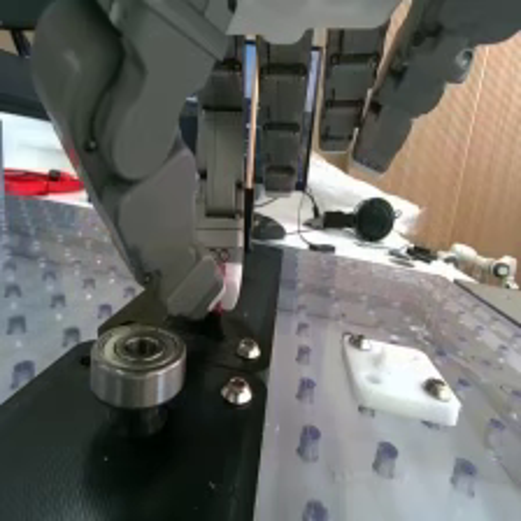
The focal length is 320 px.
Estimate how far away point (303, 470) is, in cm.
9.0
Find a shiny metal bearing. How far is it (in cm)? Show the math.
Position in the image: (138, 368)
Edge pixels: (91, 366), (184, 366)
Size in pixels = 184 - 91 = 93 px
Actual size ≈ 2.2 cm
Distance from the camera = focal length * actual size / size in pixels = 320 * 2.2 / 93 = 7.6 cm
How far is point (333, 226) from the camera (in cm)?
97.5
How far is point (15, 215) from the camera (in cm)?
29.3
